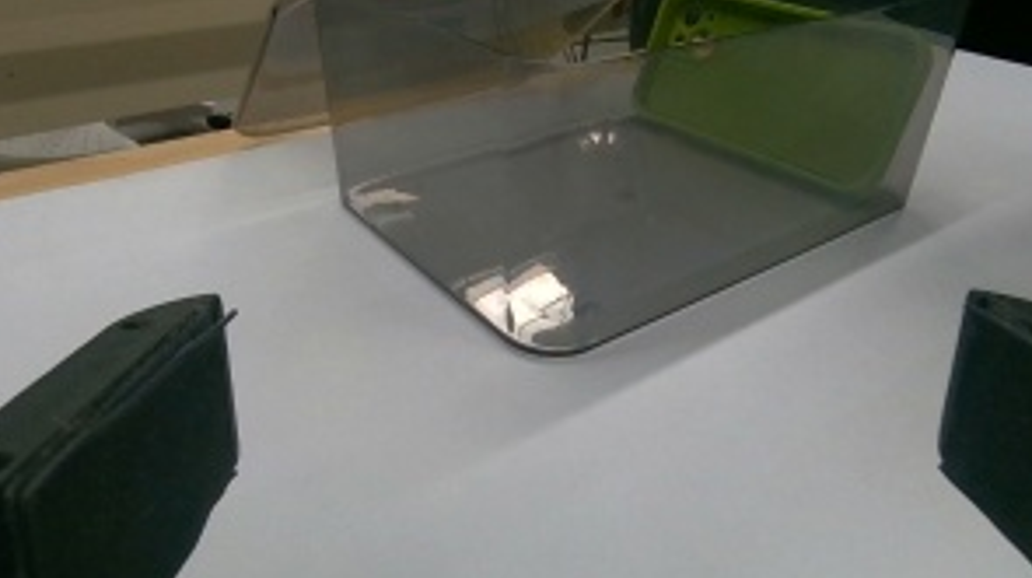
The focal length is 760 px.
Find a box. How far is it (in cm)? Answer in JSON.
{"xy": [631, 110], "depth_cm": 21.7}
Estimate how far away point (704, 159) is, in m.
0.246
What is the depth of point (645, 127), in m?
0.223
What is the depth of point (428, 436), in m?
0.219
